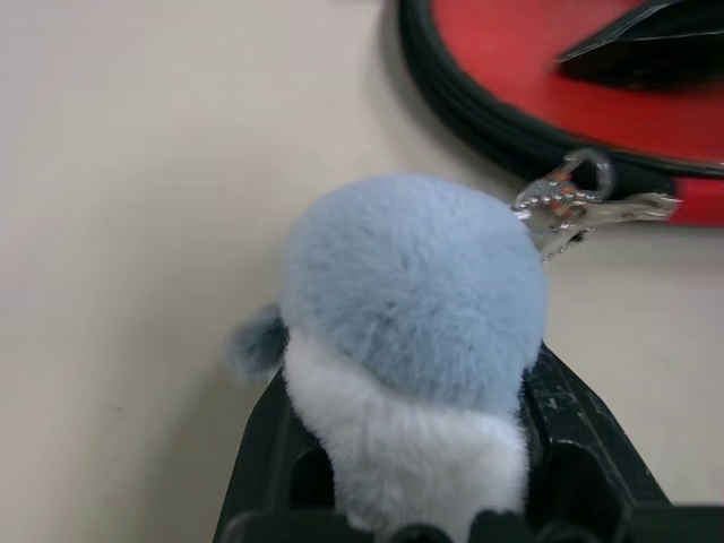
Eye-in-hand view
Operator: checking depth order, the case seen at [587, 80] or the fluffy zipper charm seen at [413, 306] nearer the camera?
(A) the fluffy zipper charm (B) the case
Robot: (A)
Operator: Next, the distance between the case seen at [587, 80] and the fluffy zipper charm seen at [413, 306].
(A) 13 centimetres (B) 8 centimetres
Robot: (A)
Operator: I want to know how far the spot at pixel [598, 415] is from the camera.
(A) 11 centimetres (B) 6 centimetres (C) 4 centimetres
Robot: (B)
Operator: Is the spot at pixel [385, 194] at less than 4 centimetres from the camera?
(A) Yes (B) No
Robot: (B)
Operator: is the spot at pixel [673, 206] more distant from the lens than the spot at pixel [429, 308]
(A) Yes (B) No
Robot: (A)
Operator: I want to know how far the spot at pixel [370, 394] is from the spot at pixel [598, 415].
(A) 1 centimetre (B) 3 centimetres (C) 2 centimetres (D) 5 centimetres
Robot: (B)
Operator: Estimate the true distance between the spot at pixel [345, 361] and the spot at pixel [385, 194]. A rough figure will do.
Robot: 3 centimetres
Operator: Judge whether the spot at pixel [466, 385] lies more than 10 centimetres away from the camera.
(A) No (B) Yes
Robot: (A)
